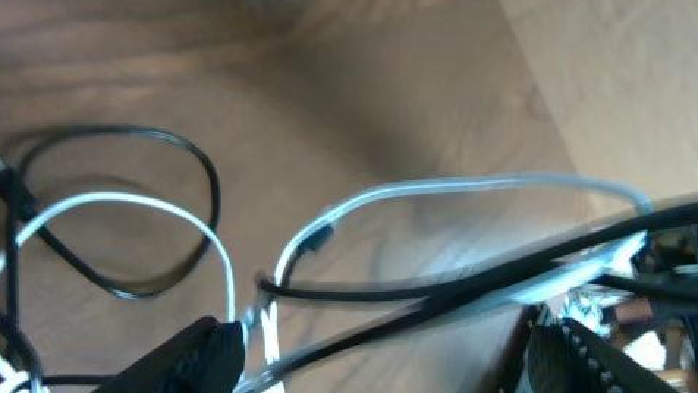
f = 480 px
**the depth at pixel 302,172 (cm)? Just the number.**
38.1

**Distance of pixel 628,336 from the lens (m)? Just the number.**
1.746

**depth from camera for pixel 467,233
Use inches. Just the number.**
20.7

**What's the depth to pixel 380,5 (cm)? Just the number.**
52.0

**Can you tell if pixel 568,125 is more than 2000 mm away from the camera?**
nope

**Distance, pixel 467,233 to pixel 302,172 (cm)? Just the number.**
23.1

